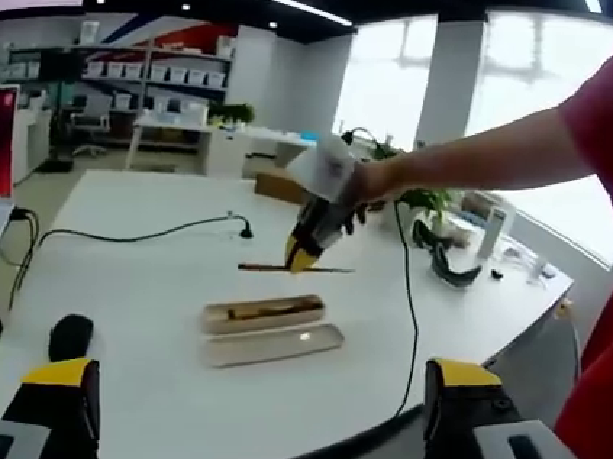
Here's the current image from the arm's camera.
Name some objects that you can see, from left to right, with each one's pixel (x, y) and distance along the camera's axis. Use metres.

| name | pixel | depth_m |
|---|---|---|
| black computer mouse | [70, 338] | 0.347 |
| office chair | [93, 120] | 4.241 |
| green potted plant | [223, 113] | 3.653 |
| cardboard box | [277, 184] | 1.218 |
| green potted plant | [428, 204] | 1.072 |

